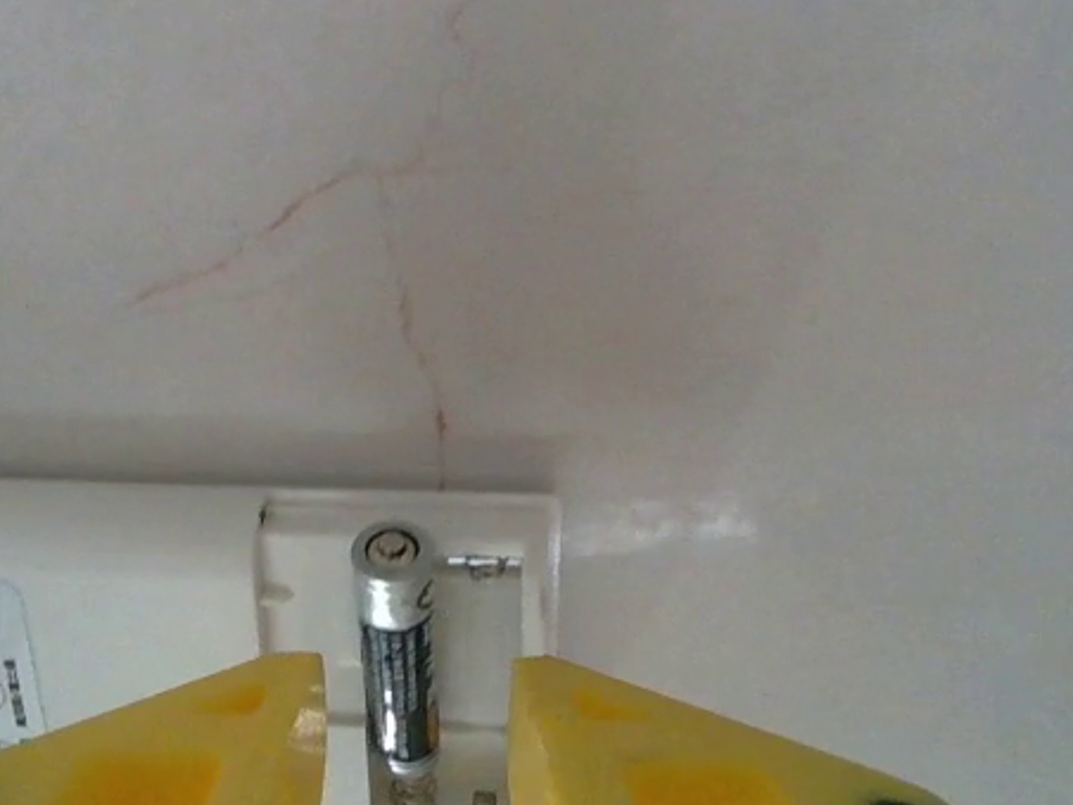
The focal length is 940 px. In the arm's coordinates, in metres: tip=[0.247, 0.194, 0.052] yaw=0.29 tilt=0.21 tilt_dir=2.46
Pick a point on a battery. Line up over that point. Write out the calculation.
Battery: at (402, 658)
Where the gripper would land: (440, 584)
Offset right in the picture ≈ -0.004 m
Offset up in the picture ≈ -0.011 m
Picture right, in the arm's axes = (cos(yaw), sin(yaw)) = (cos(0.29), sin(0.29)) = (0.958, 0.286)
Picture up, in the arm's axes = (-sin(yaw), cos(yaw)) = (-0.286, 0.958)
Move = offset right × picture right + offset up × picture up = -0.004 × (0.958, 0.286) + (-0.011) × (-0.286, 0.958) = (-0.001, -0.012) m
Goal = tip + move = (0.247, 0.194) + (-0.001, -0.012) = (0.246, 0.182) m
Distance to move = √((-0.001)² + (-0.012)²) = 0.012 m
Lined up before the move (within 0.02 m)? 0.012 < 0.02, so yes
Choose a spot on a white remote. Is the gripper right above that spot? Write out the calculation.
White remote: at (77, 571)
Where the gripper would land: (440, 584)
Offset right in the picture ≈ -0.047 m
Offset up in the picture ≈ -0.002 m
Picture right, in the arm's axes = (cos(yaw), sin(yaw)) = (cos(0.29), sin(0.29)) = (0.958, 0.286)
Picture up, in the arm's axes = (-sin(yaw), cos(yaw)) = (-0.286, 0.958)
Move = offset right × picture right + offset up × picture up = -0.047 × (0.958, 0.286) + (-0.002) × (-0.286, 0.958) = (-0.044, -0.015) m
Goal = tip + move = (0.247, 0.194) + (-0.044, -0.015) = (0.203, 0.179) m
Distance to move = √((-0.044)² + (-0.015)²) = 0.046 m
Lined up (within 0.02 m)? 0.046 ≥ 0.02, so no
